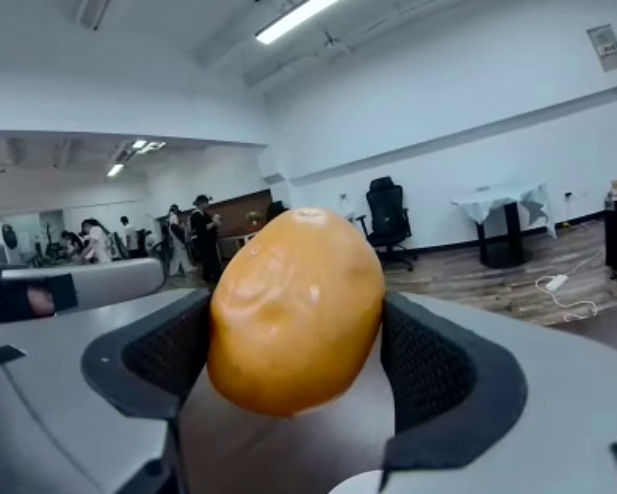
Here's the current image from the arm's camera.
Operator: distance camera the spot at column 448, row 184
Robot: ~9.2 feet
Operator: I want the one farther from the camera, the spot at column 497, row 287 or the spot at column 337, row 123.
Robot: The spot at column 337, row 123
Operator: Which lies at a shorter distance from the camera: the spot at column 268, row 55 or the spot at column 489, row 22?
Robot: The spot at column 489, row 22
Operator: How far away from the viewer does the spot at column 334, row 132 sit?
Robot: ~10.8 feet
